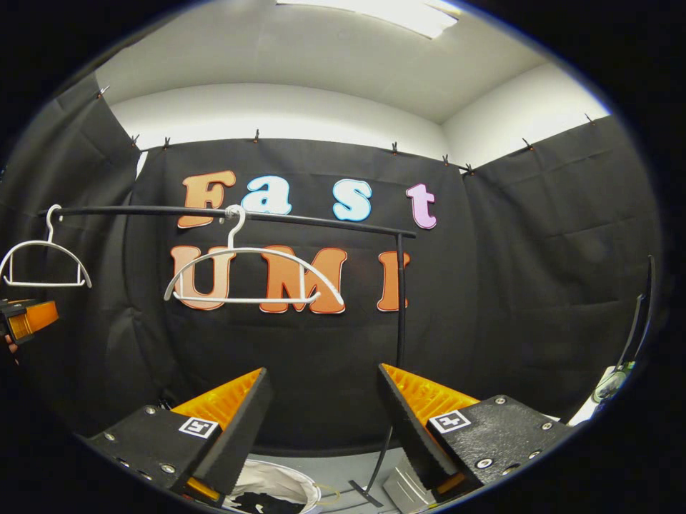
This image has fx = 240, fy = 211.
closest to lens, point (326, 178) or point (329, 123)	Point (326, 178).
point (380, 151) to the rail at (302, 219) dist	971 mm.
point-to-point distance point (261, 150)–point (326, 178)	406 mm.
the rail at (302, 219) camera depth	462 mm.
point (391, 348) depth value	983 mm.
Euclidean point (391, 348)–point (234, 271)	822 mm.
